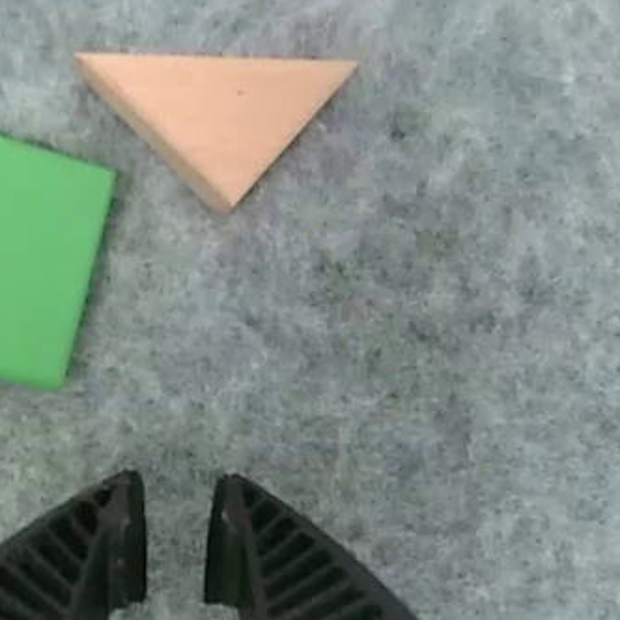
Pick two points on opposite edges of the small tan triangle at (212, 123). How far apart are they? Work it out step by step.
True size ≈ 2.3 cm
Edges: (210, 206), (215, 56)
Size in the image = √((215 − 210)² + (206 − 56)²) = 150 px
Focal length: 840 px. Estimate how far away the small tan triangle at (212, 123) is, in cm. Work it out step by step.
Depth = focal length × true size / size in the image = 840 × 2.3 / 150 = 12.9 cm
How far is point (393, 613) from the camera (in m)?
0.091
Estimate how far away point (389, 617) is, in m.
0.090
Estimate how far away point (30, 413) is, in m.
0.129
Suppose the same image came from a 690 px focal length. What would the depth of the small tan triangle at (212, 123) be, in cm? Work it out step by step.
Depth = focal length × true size / size in the image = 690 × 2.3 / 150 = 10.6 cm
